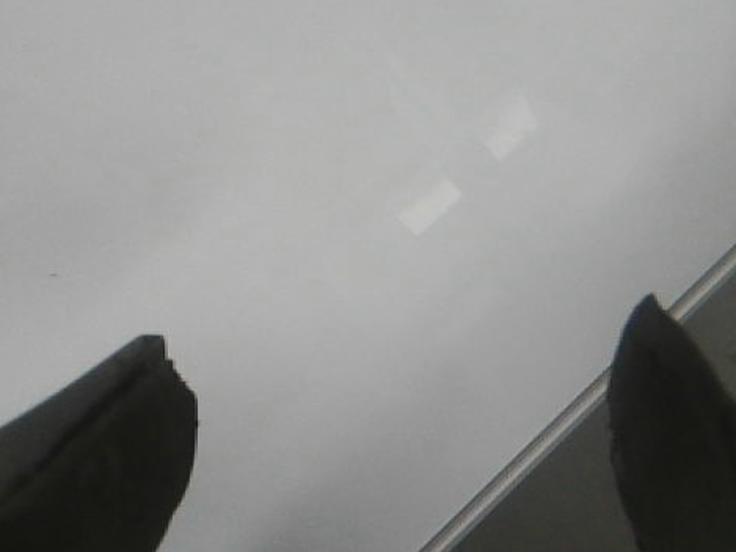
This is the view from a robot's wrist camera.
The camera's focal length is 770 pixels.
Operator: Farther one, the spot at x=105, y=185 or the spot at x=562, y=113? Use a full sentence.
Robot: As for the spot at x=105, y=185 and the spot at x=562, y=113, the farther away is the spot at x=562, y=113.
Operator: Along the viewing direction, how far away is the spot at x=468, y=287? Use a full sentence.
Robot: Relative to the camera, the spot at x=468, y=287 sits at a depth of 0.369m.
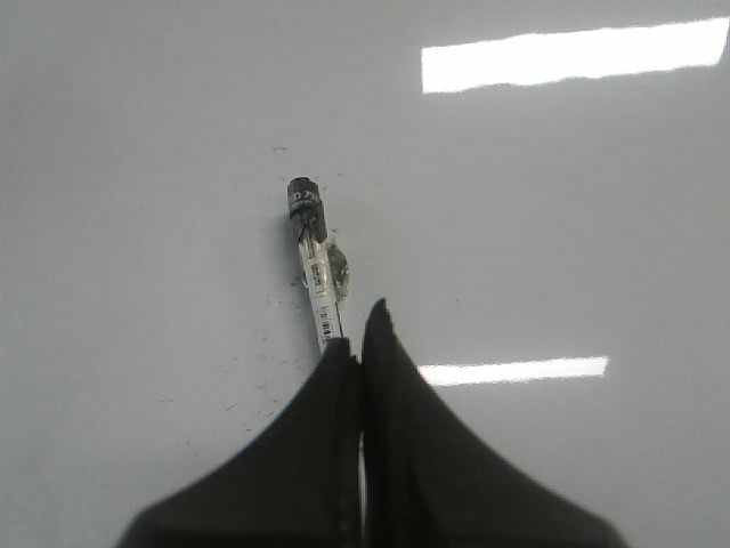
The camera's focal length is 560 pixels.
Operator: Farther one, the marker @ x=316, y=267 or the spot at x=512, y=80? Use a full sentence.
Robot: As for the marker @ x=316, y=267 and the spot at x=512, y=80, the farther away is the spot at x=512, y=80.
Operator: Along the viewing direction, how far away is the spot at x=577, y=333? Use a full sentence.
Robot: Relative to the camera, the spot at x=577, y=333 sits at a depth of 0.339m.
